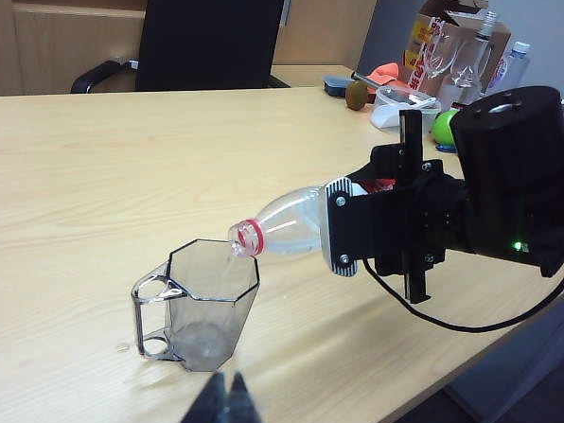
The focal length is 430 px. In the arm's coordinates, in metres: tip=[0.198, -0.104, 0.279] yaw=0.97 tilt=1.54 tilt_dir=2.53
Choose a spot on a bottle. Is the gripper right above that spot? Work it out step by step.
Bottle: at (285, 226)
Where the gripper would land: below the image
Error right in the image ≈ 0.036 m
Error up in the image ≈ 0.248 m
Image right, in the arm's axes = (cos(yaw), sin(yaw)) = (cos(0.97), sin(0.97)) = (0.565, 0.825)
Image up, in the arm's axes = (-sin(yaw), cos(yaw)) = (-0.825, 0.565)
Move = error right · image right + error up · image up = 0.036 · (0.565, 0.825) + 0.248 · (-0.825, 0.565) = (-0.184, 0.170) m
Goal = tip + move = (0.198, -0.104) + (-0.184, 0.170) = (0.014, 0.066) m
Distance to move = √((-0.184)² + 0.170²) = 0.251 m
Lined up (within 0.02 m)? 0.251 ≥ 0.02, so no
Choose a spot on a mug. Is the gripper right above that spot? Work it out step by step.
Mug: at (206, 307)
Where the gripper would land: below the image
Error right in the image ≈ -0.020 m
Error up in the image ≈ 0.196 m
Image right, in the arm's axes = (cos(yaw), sin(yaw)) = (cos(0.97), sin(0.97)) = (0.565, 0.825)
Image up, in the arm's axes = (-sin(yaw), cos(yaw)) = (-0.825, 0.565)
Move = error right · image right + error up · image up = -0.020 · (0.565, 0.825) + 0.196 · (-0.825, 0.565) = (-0.173, 0.094) m
Goal = tip + move = (0.198, -0.104) + (-0.173, 0.094) = (0.025, -0.010) m
Distance to move = √((-0.173)² + 0.094²) = 0.197 m
Lined up (within 0.02 m)? 0.197 ≥ 0.02, so no
